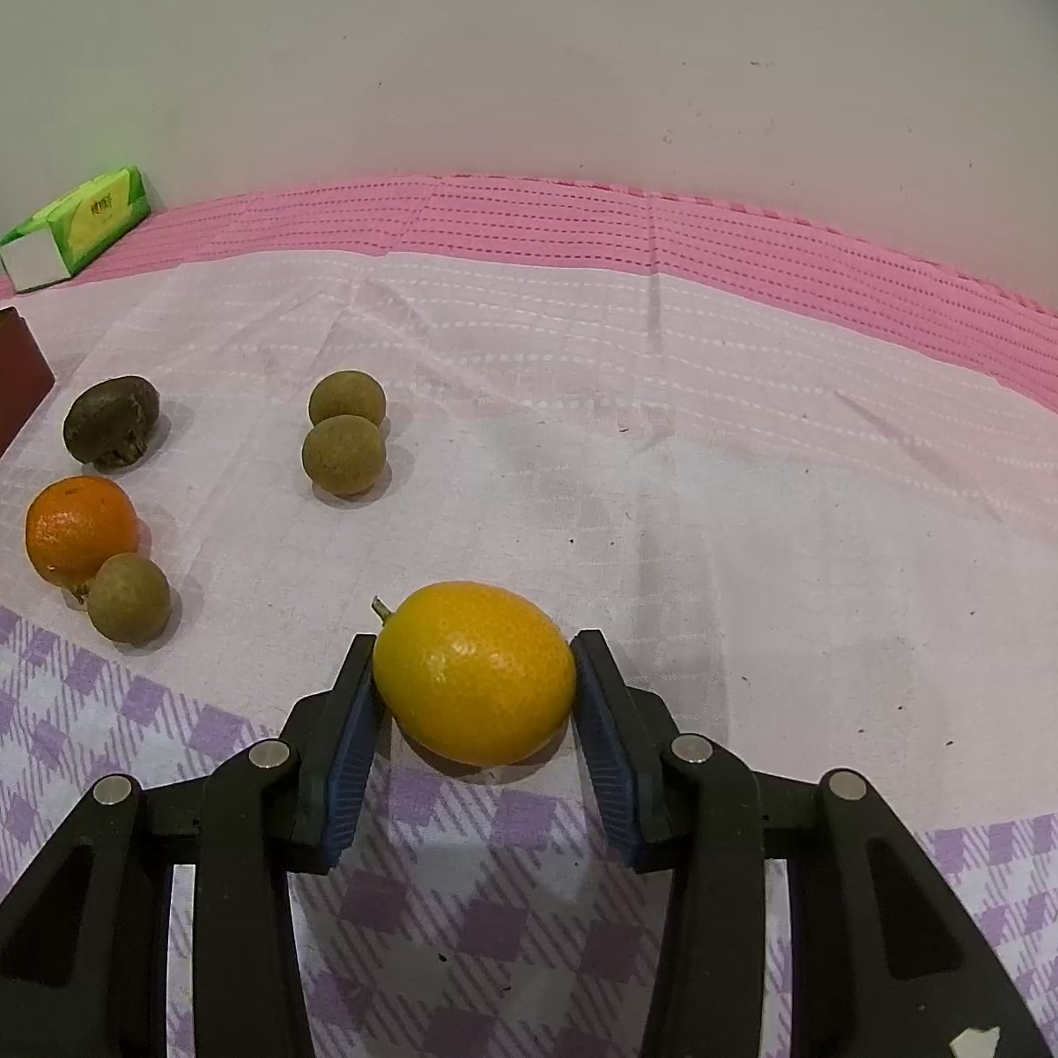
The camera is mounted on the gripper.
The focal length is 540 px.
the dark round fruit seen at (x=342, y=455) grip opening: 0.025 metres.
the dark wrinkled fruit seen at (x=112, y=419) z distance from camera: 0.163 metres.
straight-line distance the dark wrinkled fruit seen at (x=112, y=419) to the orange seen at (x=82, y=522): 0.054 metres.
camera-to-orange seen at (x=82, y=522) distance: 0.126 metres.
